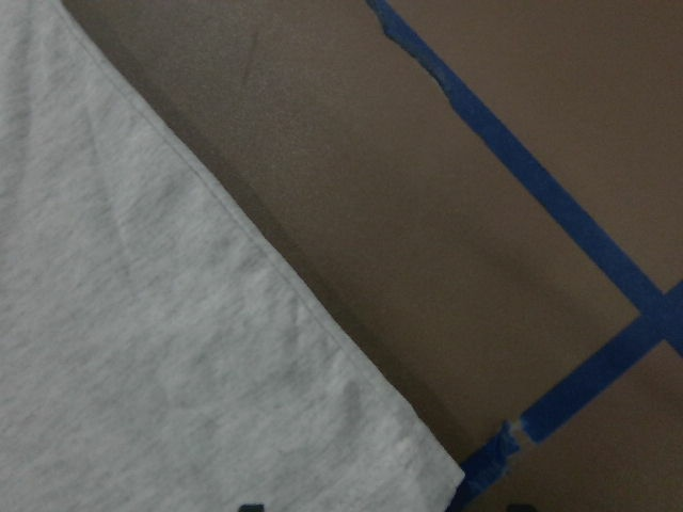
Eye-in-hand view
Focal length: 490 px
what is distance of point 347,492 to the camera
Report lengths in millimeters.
Close to 150 mm.
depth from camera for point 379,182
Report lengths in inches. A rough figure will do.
Around 7 in.
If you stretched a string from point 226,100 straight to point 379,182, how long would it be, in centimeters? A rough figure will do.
7 cm
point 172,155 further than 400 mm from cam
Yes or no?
no
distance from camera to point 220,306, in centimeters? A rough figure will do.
Point 220,306 sits about 17 cm away.
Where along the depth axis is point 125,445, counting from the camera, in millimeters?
I'd estimate 161 mm.
